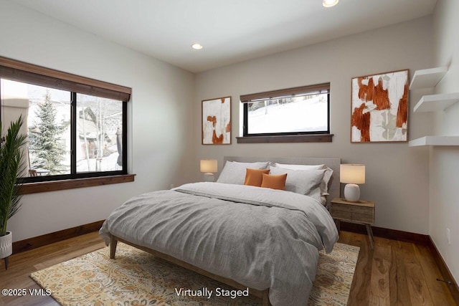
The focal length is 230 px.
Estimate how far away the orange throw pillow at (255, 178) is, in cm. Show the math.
Edges: (245, 173), (268, 173)
Real span ≈ 31.0 cm
Apparent span = 268 - 245 = 23 px
Depth = focal length · real span / apparent span = 230 · 31.0 / 23 = 310.0 cm
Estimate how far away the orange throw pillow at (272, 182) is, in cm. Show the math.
Edges: (261, 181), (285, 181)
Real span ≈ 29.5 cm
Apparent span = 285 - 261 = 24 px
Depth = focal length · real span / apparent span = 230 · 29.5 / 24 = 282.7 cm
